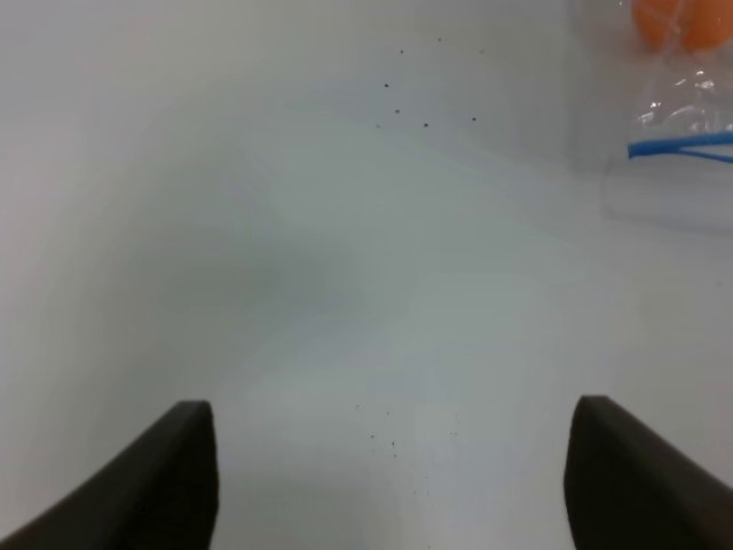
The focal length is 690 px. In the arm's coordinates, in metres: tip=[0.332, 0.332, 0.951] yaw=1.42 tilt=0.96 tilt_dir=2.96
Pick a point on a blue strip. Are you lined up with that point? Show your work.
Blue strip: at (672, 146)
Going straight down, the gripper lands: below the image
Offset right in the image ~ 0.201 m
Offset up in the image ~ 0.268 m
Image right, in the arm's axes = (cos(yaw), sin(yaw)) = (cos(1.42), sin(1.42)) = (0.150, 0.989)
Image up, in the arm's axes = (-sin(yaw), cos(yaw)) = (-0.989, 0.150)
Move = offset right * image right + offset up * image up = 0.201 * (0.150, 0.989) + 0.268 * (-0.989, 0.150) = (-0.235, 0.239) m
Goal = tip + move = (0.332, 0.332) + (-0.235, 0.239) = (0.097, 0.571) m
Length of the move = sqrt((-0.235)**2 + 0.239**2) = 0.335 m
Lined up (within 0.02 m)? 0.335 >= 0.02, so no
